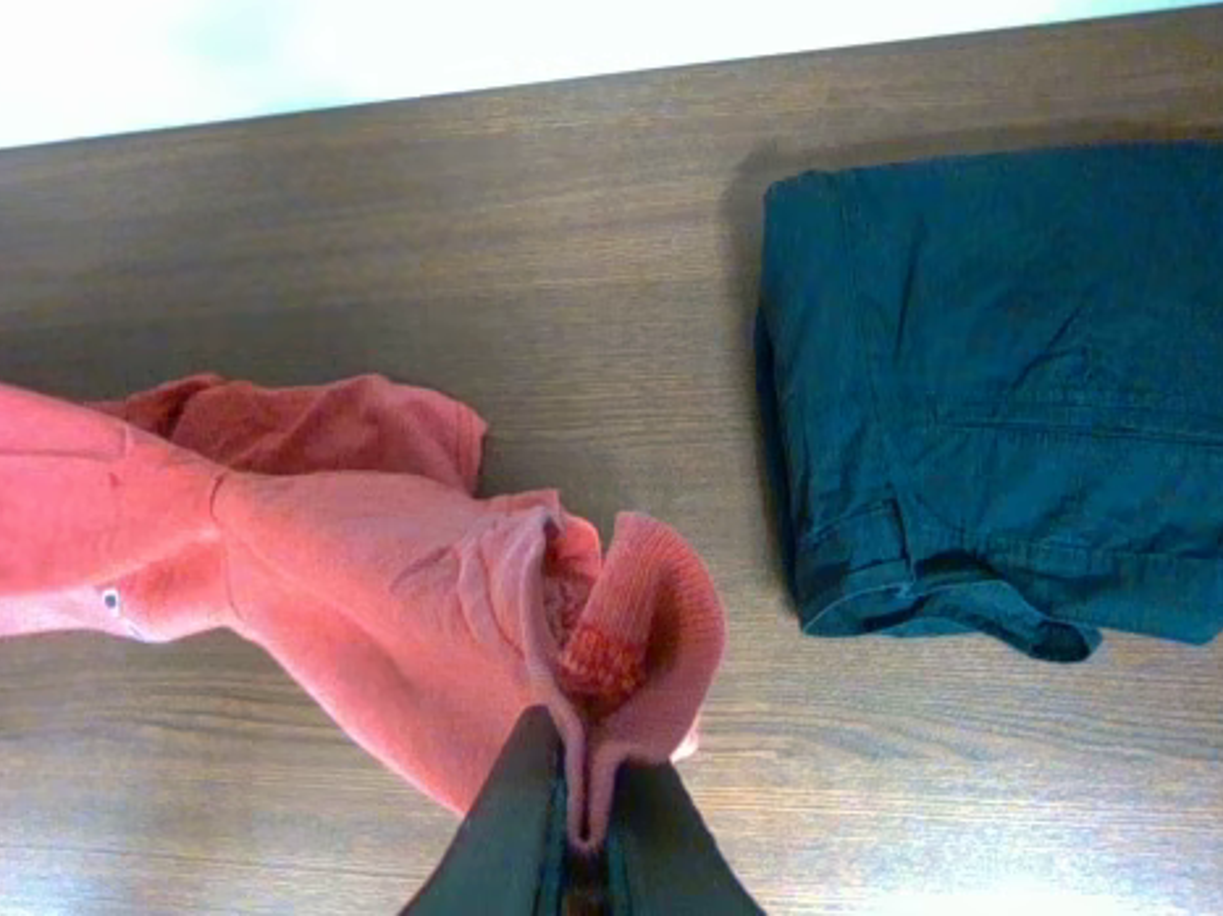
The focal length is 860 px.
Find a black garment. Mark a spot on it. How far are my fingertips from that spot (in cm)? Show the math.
Where the fingertips would meet: pixel (578, 755), depth ≈ 9.5 cm
Black garment: pixel (1087, 392), depth ≈ 41.3 cm
Ahead = object depth − fingertip depth = 41.3 − 9.5 = 31.8 cm
Right of the fingertips ≈ 24.8 cm
Down from the fingertips ≈ -5.9 cm
Straight-line distance = √(ahead² + right² + down²) = √(31.8² + 24.8² + (-5.9)²) = 40.8 cm
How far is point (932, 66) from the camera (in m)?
0.526
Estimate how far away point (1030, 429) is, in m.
0.420
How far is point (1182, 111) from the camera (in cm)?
49.3
